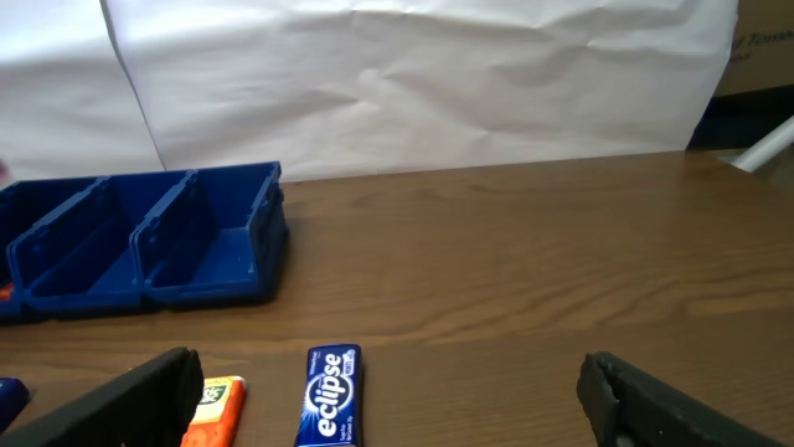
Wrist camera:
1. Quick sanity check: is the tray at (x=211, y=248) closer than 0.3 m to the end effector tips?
no
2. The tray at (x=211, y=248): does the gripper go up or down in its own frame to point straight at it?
down
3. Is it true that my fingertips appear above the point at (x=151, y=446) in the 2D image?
yes
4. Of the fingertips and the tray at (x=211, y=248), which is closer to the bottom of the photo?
the fingertips
